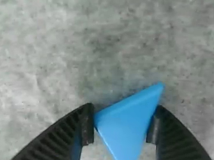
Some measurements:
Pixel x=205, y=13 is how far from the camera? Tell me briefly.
Its depth is about 3.8 in.
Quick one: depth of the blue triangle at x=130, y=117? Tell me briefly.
The camera is 4.6 in from the blue triangle at x=130, y=117.
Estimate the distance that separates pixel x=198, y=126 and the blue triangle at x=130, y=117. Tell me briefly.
About 1.2 in, straight-line.
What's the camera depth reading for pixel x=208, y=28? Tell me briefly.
It's about 3.9 in away.
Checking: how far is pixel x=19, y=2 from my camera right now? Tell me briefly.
Depth: 4.0 in.
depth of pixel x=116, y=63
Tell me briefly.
Approximately 4.3 in.
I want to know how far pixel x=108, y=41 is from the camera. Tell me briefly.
4.1 in from the camera.
